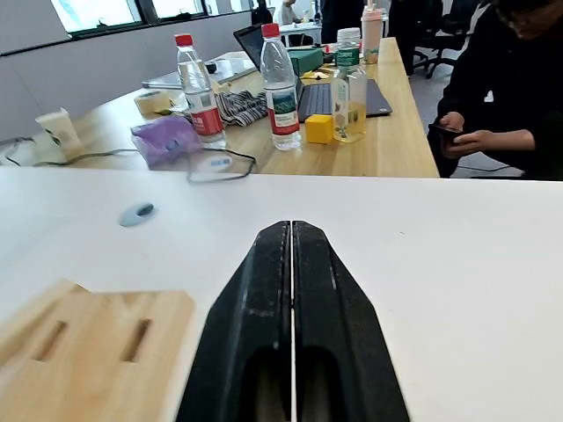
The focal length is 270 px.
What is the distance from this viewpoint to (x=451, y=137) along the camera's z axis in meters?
0.860

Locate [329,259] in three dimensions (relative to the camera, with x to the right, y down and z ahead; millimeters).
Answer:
(11, 11, 73)

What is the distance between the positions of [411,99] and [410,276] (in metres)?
0.636

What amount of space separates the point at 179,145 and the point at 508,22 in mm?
919

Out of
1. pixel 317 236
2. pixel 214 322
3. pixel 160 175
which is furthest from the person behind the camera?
pixel 160 175

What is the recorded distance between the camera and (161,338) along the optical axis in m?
0.229

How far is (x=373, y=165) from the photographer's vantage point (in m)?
0.483

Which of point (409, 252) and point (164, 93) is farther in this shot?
point (164, 93)

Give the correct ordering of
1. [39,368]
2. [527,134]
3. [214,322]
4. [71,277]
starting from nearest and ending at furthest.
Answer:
1. [214,322]
2. [39,368]
3. [71,277]
4. [527,134]

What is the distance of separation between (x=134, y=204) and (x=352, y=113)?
439mm

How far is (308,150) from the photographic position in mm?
565

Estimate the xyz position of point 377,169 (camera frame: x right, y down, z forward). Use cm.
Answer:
(15.7, -8.6, 47.0)

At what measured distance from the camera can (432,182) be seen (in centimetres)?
38.4

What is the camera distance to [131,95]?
3.951 ft

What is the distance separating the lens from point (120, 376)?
209 millimetres

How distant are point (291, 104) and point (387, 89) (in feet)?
1.492

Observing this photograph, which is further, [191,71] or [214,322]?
[191,71]

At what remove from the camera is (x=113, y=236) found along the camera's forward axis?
39.4cm

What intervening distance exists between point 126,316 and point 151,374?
0.224 feet

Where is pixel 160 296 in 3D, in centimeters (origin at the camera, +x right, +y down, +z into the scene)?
(-12.6, 7.8, 26.4)

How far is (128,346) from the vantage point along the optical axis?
0.746ft

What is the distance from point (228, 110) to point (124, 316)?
2.117ft

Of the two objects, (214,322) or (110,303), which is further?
(110,303)
